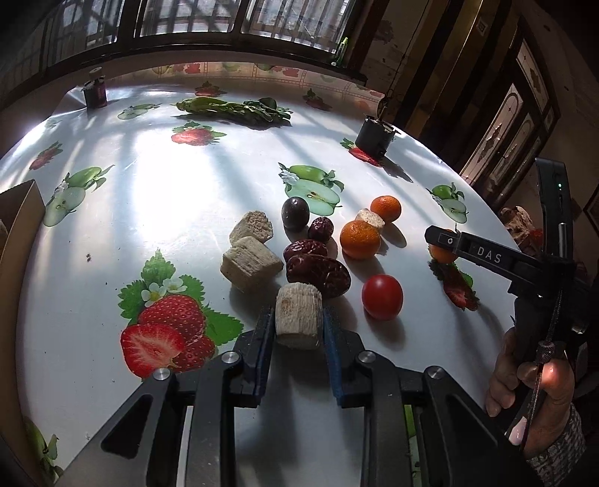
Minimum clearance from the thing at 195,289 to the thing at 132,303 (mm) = 24
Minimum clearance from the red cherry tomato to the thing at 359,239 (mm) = 28
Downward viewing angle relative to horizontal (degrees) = 46
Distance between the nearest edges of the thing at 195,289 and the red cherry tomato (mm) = 102
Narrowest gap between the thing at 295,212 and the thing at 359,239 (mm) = 27
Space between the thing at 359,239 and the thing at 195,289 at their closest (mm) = 106
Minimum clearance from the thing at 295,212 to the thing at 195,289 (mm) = 78
